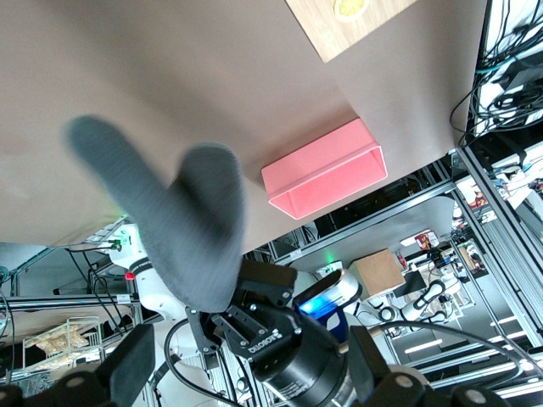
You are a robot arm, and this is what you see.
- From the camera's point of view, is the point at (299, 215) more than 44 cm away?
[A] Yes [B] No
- [A]
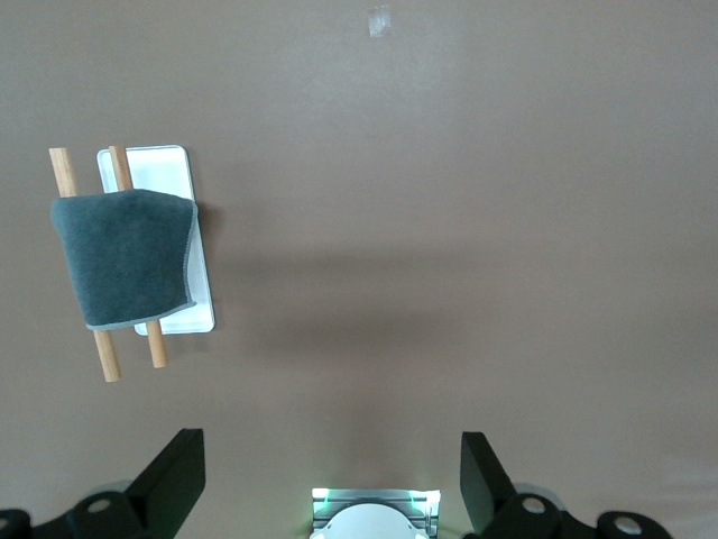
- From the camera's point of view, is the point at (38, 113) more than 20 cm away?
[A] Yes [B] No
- [A]
